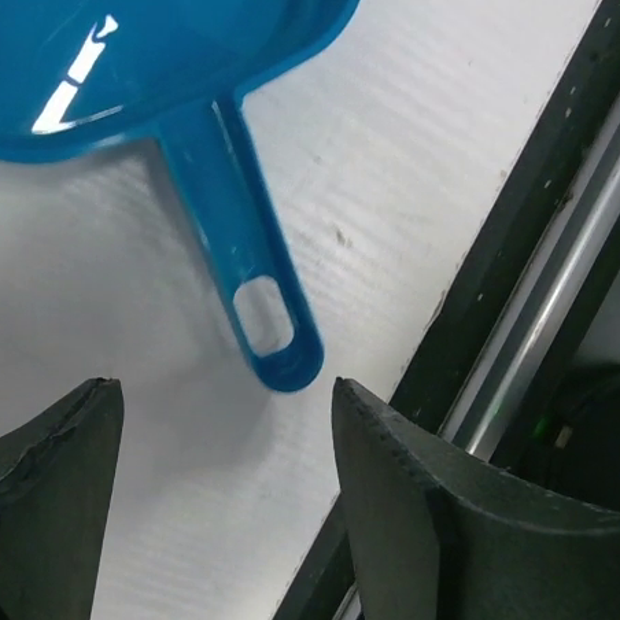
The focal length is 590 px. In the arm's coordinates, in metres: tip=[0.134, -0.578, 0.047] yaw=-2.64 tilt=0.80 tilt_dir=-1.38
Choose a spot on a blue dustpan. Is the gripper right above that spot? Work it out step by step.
Blue dustpan: at (47, 72)
Going straight down, the gripper lands at: (222, 382)
Gap right in the picture ≈ -0.044 m
Gap up in the picture ≈ 0.076 m
Picture right, in the arm's axes = (cos(yaw), sin(yaw)) = (cos(-2.64), sin(-2.64)) = (-0.877, -0.481)
Picture up, in the arm's axes = (-sin(yaw), cos(yaw)) = (0.481, -0.877)
Move = gap right × picture right + gap up × picture up = -0.044 × (-0.877, -0.481) + 0.076 × (0.481, -0.877) = (0.075, -0.045) m
Goal = tip + move = (0.134, -0.578) + (0.075, -0.045) = (0.209, -0.623) m
Length of the move = √(0.075² + (-0.045)²) = 0.087 m
Lined up (within 0.02 m)? 0.087 ≥ 0.02, so no
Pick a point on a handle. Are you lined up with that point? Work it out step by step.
Handle: at (205, 140)
Going straight down, the gripper lands at: (222, 382)
Gap right in the picture ≈ -0.010 m
Gap up in the picture ≈ 0.060 m
Picture right, in the arm's axes = (cos(yaw), sin(yaw)) = (cos(-2.64), sin(-2.64)) = (-0.877, -0.481)
Picture up, in the arm's axes = (-sin(yaw), cos(yaw)) = (0.481, -0.877)
Move = gap right × picture right + gap up × picture up = -0.010 × (-0.877, -0.481) + 0.060 × (0.481, -0.877) = (0.038, -0.048) m
Goal = tip + move = (0.134, -0.578) + (0.038, -0.048) = (0.172, -0.626) m
Length of the move = √(0.038² + (-0.048)²) = 0.061 m
Lined up (within 0.02 m)? 0.061 ≥ 0.02, so no
